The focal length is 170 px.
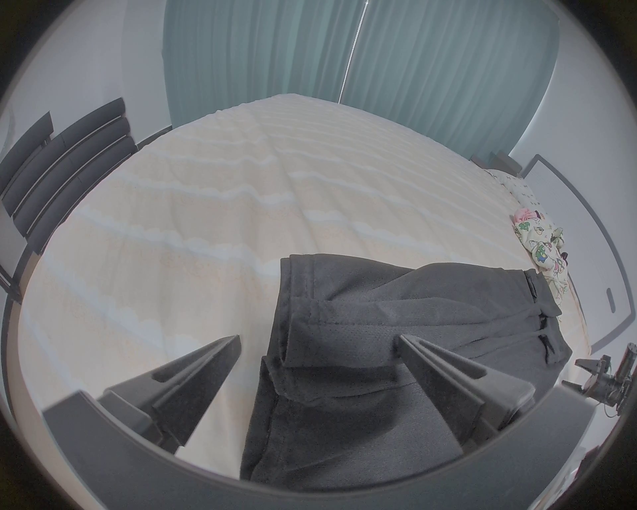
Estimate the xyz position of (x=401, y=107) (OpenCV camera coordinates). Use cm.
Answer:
(64.5, -113.4, 98.4)

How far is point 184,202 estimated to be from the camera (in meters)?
0.155

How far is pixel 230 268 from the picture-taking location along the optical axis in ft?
0.400

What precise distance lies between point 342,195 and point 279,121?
34.3cm

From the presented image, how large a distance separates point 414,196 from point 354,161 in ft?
0.389

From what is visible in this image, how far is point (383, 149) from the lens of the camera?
37.1 centimetres

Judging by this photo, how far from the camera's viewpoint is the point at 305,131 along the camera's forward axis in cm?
33.6

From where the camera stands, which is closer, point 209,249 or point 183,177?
point 209,249

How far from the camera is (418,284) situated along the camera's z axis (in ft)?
0.449

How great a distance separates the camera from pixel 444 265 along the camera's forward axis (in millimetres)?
161

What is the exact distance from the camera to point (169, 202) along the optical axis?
5.93 inches

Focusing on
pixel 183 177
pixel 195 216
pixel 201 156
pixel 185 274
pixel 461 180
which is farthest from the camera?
pixel 461 180

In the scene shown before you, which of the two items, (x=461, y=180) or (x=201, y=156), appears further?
(x=461, y=180)

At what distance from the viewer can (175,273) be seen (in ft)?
0.358

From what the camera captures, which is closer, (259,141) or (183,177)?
(183,177)

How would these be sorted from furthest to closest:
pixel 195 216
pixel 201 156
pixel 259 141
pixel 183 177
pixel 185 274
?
pixel 259 141
pixel 201 156
pixel 183 177
pixel 195 216
pixel 185 274

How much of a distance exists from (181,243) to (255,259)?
71 millimetres

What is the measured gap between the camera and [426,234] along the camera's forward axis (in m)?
0.197

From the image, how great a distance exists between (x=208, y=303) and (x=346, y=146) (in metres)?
0.365

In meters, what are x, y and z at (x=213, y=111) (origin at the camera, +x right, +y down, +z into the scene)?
(-0.946, -1.304, 1.124)

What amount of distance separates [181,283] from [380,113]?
1.585 m

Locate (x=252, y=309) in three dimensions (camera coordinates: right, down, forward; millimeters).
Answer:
(-43, 37, 108)

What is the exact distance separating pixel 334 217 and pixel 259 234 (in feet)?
0.255
